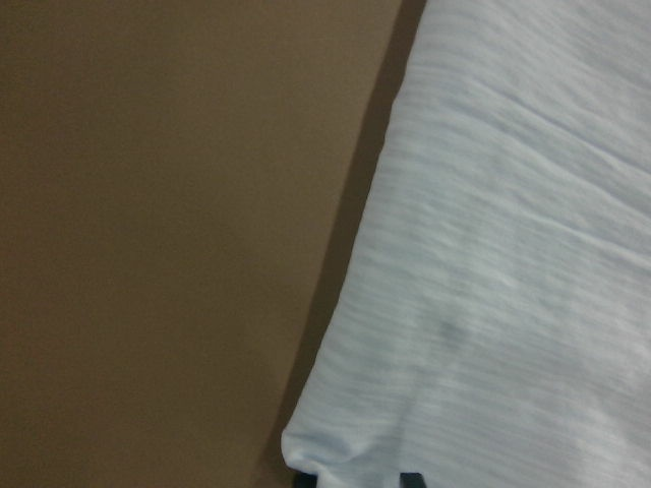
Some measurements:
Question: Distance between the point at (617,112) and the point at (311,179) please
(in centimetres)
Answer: 11.2 centimetres or so.

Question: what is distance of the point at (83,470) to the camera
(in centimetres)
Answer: Its depth is about 14.7 centimetres.

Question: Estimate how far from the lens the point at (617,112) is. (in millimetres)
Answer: Its depth is about 167 millimetres.

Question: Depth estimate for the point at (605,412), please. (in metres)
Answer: Depth: 0.167 metres.

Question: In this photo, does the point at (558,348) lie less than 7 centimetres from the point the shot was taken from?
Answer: no

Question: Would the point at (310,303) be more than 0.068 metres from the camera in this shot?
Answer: yes

